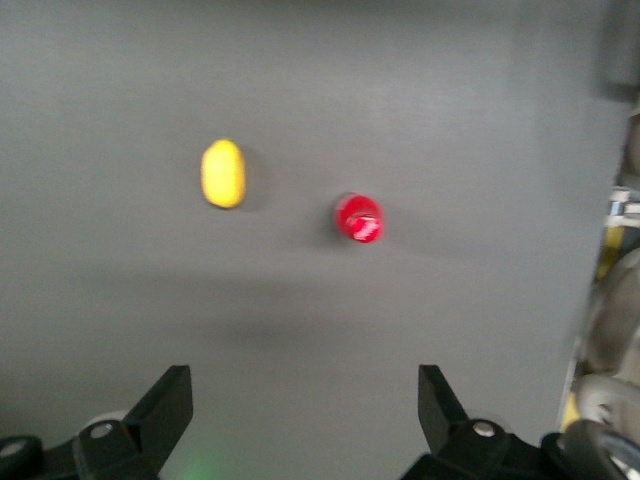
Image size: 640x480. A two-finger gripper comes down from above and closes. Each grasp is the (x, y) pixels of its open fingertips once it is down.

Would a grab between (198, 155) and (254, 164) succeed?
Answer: Yes

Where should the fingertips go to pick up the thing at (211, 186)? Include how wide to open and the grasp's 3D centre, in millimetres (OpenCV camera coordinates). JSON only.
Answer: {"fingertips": [[201, 172], [251, 174]], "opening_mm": 67, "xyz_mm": [-131, -89, 514]}

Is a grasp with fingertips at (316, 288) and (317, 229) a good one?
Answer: No

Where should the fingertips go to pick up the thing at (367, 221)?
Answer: [[334, 218], [388, 222]]

